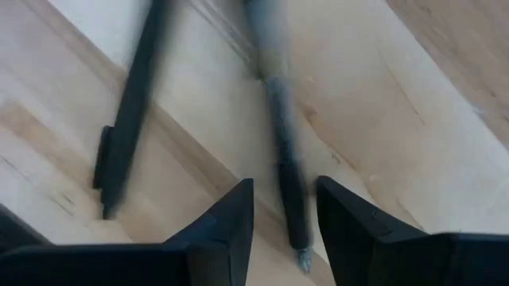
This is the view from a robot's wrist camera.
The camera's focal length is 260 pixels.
[INFO] TCP delta to the black pen near (x=131, y=119): 0.058 m left / 0.030 m up / 0.000 m forward
[INFO] tool tip to the grey pen near (x=282, y=151): 0.019 m
